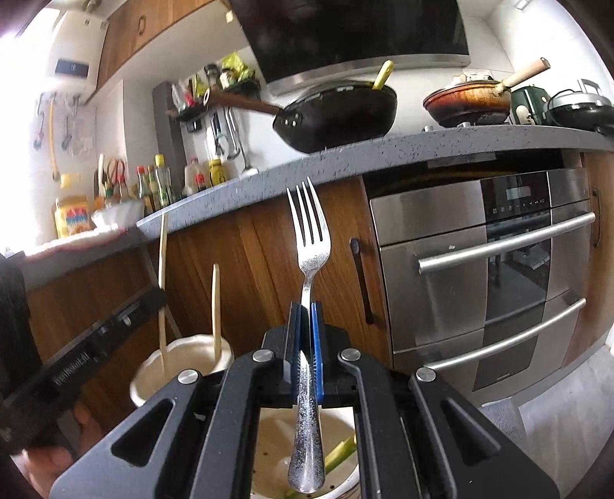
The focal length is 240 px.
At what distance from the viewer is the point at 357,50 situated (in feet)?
2.17

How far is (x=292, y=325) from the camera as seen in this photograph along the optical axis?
0.324 ft

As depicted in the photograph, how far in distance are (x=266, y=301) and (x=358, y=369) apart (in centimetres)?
37.0

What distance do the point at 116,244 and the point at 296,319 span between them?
17.36 inches

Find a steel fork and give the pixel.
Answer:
(309,246)

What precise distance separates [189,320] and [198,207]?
268 mm

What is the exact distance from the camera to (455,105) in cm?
47.2

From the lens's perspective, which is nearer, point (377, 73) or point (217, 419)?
point (217, 419)

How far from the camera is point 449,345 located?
0.38 meters

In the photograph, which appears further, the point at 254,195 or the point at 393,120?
the point at 393,120

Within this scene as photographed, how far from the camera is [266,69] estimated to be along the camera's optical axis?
718 millimetres

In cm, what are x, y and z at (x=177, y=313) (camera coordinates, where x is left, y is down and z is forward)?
(30.0, 14.7, 48.0)

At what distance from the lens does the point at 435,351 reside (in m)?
0.39

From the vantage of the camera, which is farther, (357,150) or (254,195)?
(254,195)

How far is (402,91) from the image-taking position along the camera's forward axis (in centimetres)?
76.3

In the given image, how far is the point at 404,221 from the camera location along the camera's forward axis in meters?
0.35

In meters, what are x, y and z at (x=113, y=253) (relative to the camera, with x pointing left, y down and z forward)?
(0.370, 0.006, 0.347)

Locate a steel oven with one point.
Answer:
(500, 287)

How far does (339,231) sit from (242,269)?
0.604ft
